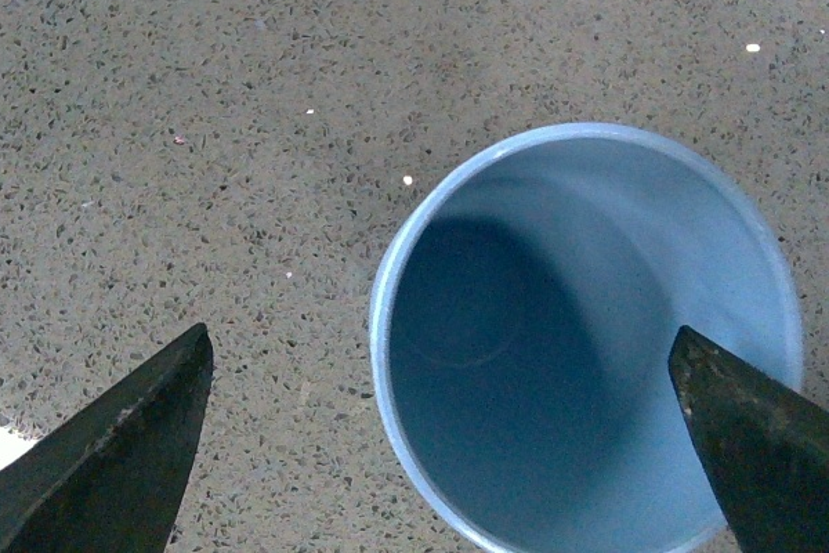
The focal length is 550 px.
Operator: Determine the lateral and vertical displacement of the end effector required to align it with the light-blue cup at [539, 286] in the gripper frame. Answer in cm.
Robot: Right by 4.4 centimeters, down by 4.4 centimeters.
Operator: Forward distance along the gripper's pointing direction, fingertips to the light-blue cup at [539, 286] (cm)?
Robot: Around 7.8 centimeters.
